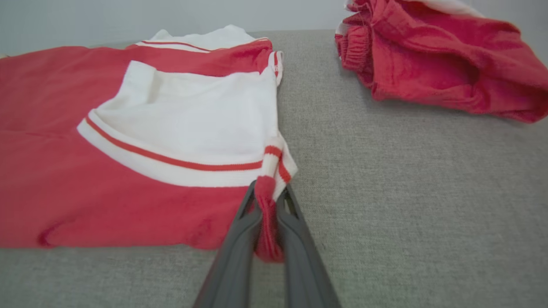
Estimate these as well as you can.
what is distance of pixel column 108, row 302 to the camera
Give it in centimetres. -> Around 10.5 centimetres.
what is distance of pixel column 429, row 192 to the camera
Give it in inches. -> Its depth is about 5.1 inches.
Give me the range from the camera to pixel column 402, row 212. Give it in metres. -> 0.123 metres, roughly.
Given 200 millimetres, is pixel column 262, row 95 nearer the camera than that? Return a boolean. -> true
